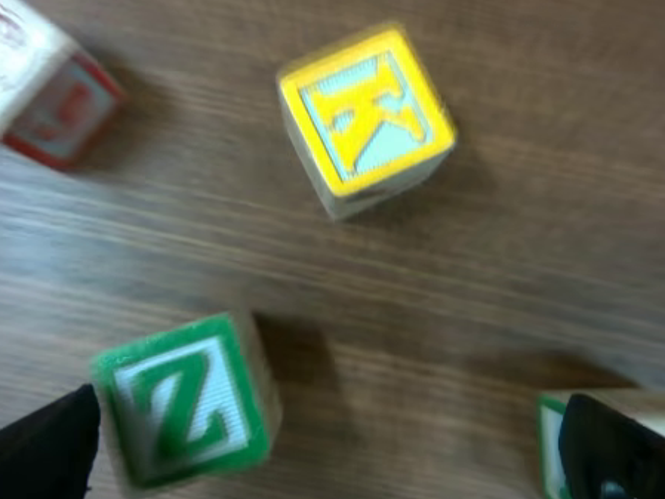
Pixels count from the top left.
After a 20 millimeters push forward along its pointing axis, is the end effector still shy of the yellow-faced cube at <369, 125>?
Yes.
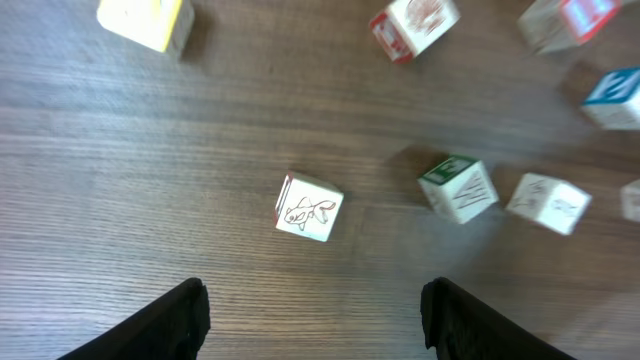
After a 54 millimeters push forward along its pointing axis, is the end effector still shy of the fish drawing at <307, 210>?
Yes.
